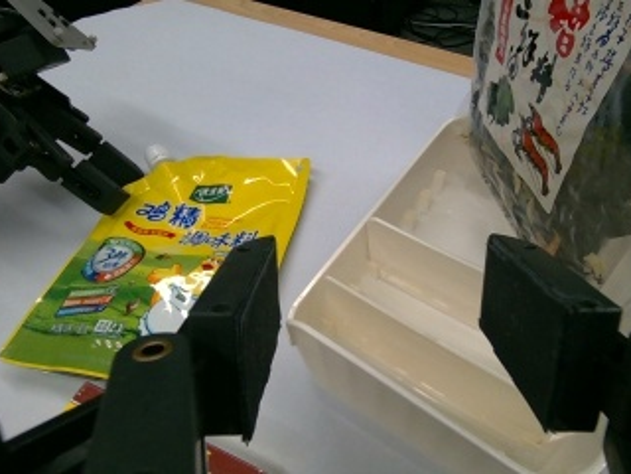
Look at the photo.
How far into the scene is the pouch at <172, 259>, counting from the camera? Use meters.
Around 0.301 meters

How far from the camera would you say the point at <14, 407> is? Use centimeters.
Around 26.6 centimeters

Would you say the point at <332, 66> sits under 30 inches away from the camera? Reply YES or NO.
YES

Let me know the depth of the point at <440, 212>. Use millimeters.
Around 324 millimeters

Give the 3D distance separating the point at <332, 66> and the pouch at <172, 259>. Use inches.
Around 11.5 inches

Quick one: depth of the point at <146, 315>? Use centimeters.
Around 27.0 centimeters

